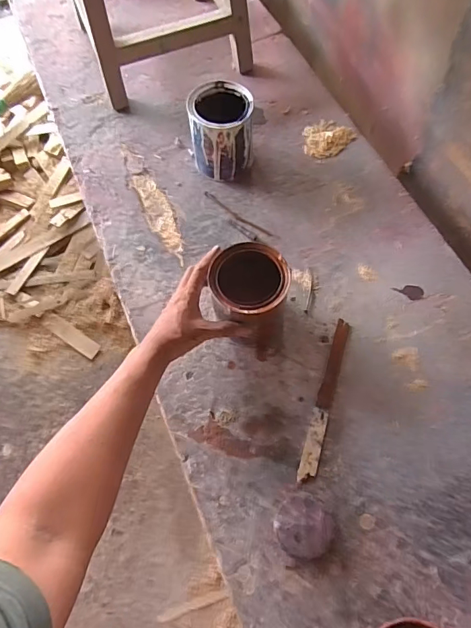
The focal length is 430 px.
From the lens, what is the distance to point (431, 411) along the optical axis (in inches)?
24.34

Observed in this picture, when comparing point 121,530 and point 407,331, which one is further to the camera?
point 121,530

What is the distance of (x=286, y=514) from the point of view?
0.553 m

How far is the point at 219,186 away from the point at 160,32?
1.037ft

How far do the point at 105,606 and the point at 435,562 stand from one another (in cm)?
98.1

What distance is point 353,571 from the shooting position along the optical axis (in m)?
0.542

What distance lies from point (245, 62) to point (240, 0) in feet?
0.397

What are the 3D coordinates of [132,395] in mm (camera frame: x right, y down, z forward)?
(-115, 91, 473)

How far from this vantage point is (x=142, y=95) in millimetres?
903

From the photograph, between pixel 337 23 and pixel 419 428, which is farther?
pixel 337 23

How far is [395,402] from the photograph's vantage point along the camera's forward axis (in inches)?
24.73

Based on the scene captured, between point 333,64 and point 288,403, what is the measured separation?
0.920 m

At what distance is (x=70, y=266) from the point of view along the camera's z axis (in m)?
1.628

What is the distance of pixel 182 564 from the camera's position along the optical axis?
1262 mm

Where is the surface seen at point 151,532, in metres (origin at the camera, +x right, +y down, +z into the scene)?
(-0.249, 0.645, 1.256)

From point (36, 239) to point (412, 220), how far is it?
4.688 ft

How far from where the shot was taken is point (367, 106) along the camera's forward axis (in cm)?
102.0

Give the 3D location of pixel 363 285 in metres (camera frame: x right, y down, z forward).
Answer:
(0.214, -0.048, 0.710)

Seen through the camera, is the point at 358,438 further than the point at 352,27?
No

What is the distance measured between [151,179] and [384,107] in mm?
557

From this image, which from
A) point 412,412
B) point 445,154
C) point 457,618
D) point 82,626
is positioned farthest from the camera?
point 82,626

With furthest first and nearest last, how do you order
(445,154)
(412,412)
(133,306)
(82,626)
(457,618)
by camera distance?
(82,626) > (445,154) > (133,306) > (412,412) > (457,618)

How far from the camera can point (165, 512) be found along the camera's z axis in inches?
50.41
